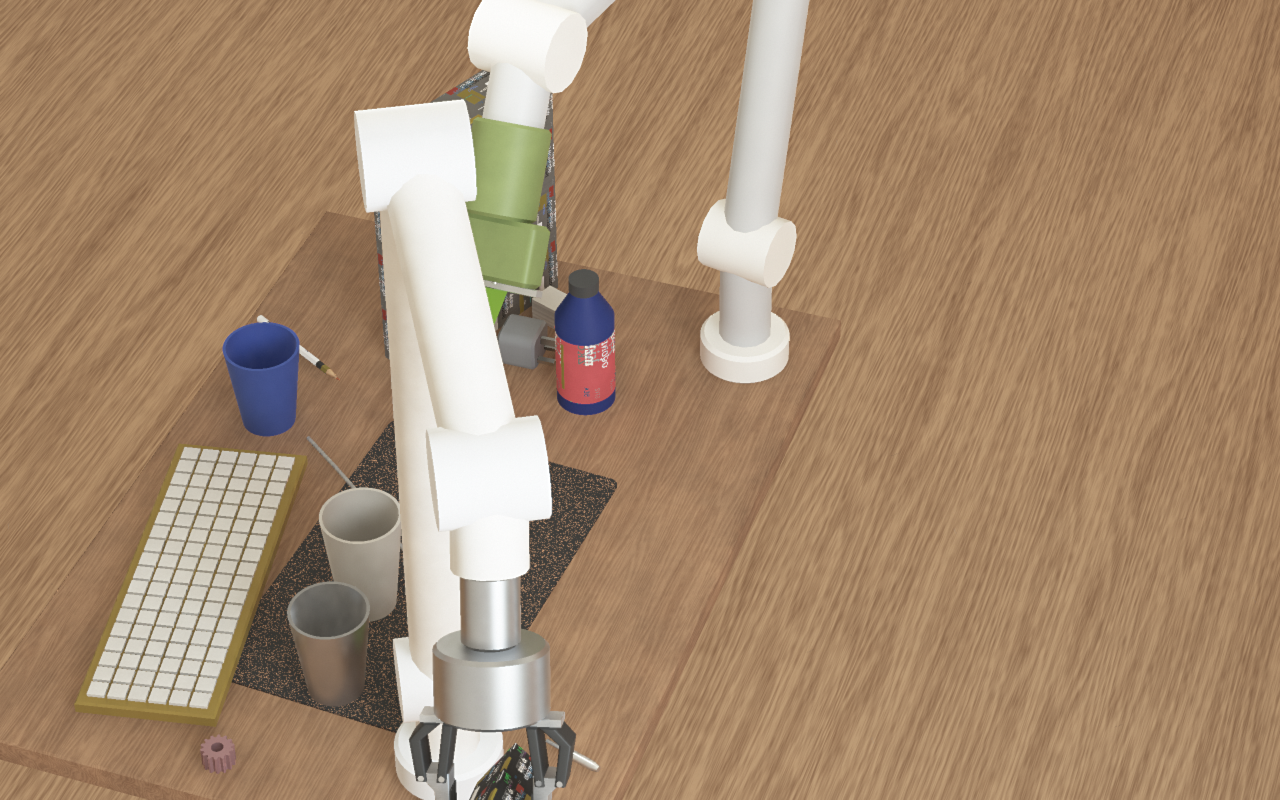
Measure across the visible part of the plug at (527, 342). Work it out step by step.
Actual size ≈ 5.1 cm
Edge pixels: (522, 367), (532, 318)
Size in the image = sqrt((532 - 522)^2 + (367 - 318)^2) = 50 px
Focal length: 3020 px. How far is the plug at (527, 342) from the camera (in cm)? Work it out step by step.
Depth = focal length * actual size / size in the image = 3020 * 5.1 / 50 = 308.0 cm
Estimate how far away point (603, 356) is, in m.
2.991
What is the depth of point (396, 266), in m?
2.217
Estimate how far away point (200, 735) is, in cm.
270.2
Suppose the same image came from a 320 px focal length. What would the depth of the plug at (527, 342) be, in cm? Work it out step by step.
Depth = focal length * actual size / size in the image = 320 * 5.1 / 50 = 32.6 cm
